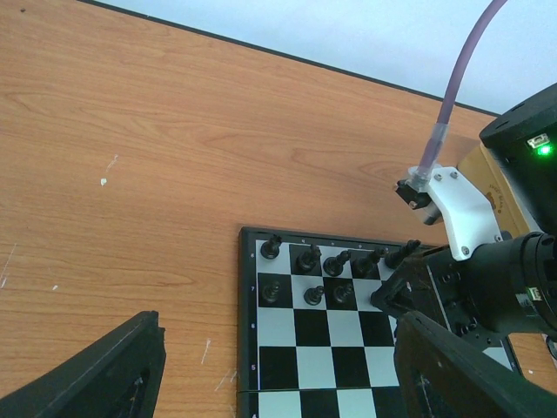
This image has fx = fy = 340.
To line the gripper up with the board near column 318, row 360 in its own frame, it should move 32 mm to the right and 158 mm down.
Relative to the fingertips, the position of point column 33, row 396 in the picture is lower.
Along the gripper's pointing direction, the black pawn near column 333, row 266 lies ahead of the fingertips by 197 mm.
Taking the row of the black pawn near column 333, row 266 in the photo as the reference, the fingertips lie below it.
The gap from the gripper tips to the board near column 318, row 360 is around 207 mm.
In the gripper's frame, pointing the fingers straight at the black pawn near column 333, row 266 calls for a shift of 51 mm to the right and 110 mm down.
